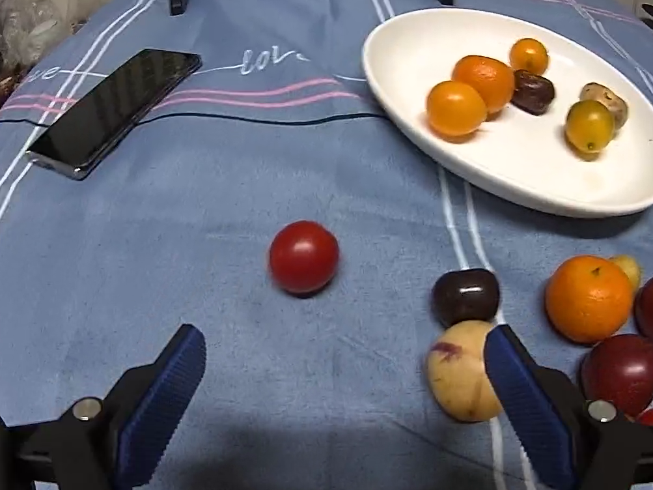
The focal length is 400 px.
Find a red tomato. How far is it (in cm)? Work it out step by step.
Pixel: (303, 256)
Edge pixels: (303, 220), (303, 296)
Size in pixels = 296 - 220 = 76 px
Actual size ≈ 3.4 cm
Distance from the camera = focal length * actual size / size in pixels = 400 * 3.4 / 76 = 17.9 cm
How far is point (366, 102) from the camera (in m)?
0.26
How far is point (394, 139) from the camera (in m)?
0.25
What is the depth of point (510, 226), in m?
0.21
